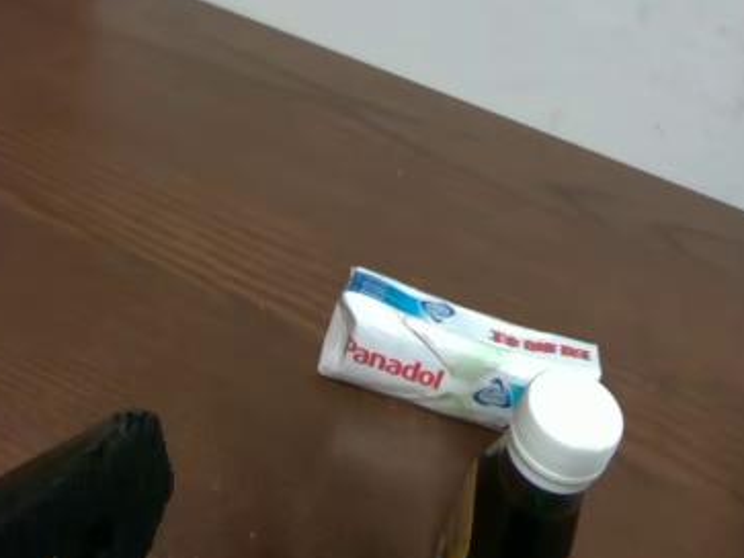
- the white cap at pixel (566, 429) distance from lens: 18 cm
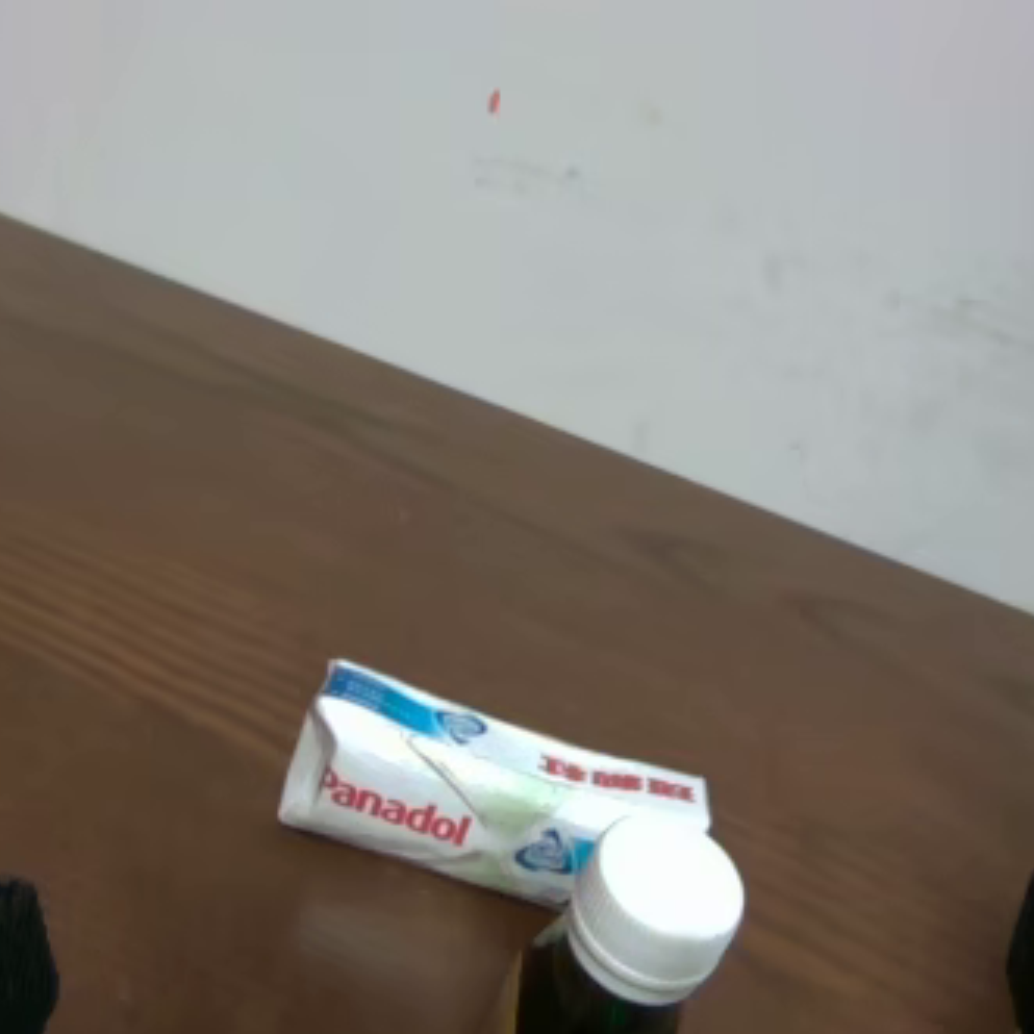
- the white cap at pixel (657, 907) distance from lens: 18 cm
